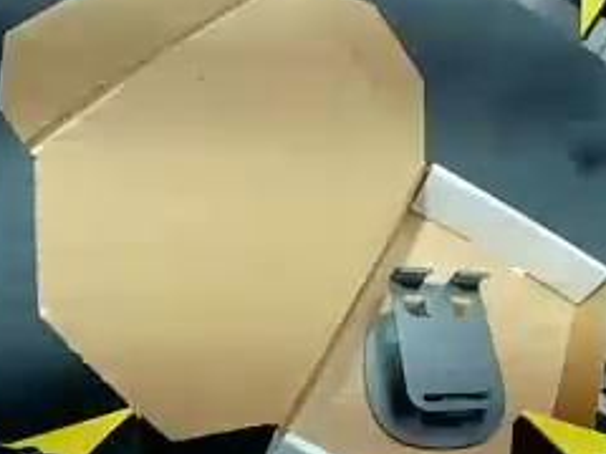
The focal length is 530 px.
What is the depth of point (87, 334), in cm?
14.9
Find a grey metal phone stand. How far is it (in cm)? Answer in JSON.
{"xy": [435, 392], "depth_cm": 25.1}
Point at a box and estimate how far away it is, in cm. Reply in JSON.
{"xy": [215, 109], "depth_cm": 21.3}
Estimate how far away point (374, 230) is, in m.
0.271
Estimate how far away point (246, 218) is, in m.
0.213
